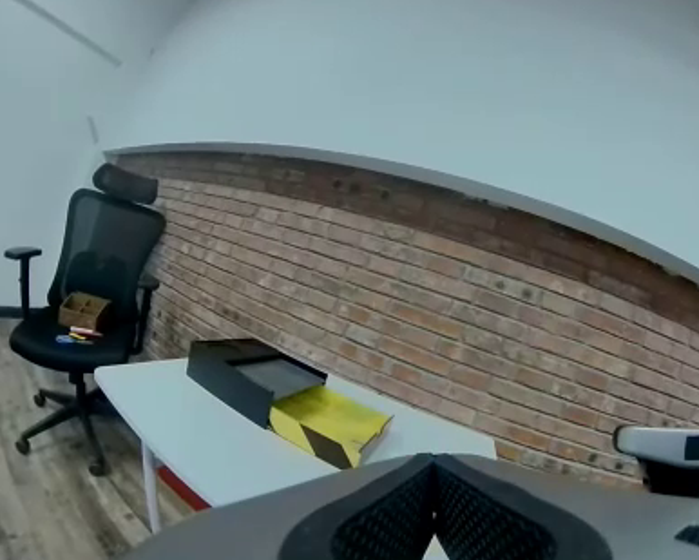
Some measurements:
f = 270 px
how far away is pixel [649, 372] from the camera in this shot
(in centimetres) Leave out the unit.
46

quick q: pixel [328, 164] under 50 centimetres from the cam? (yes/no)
no

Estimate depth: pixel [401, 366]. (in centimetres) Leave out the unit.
80

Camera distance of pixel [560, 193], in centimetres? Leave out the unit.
57

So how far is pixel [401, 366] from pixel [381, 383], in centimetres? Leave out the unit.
9

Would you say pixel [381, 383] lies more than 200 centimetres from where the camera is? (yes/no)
no

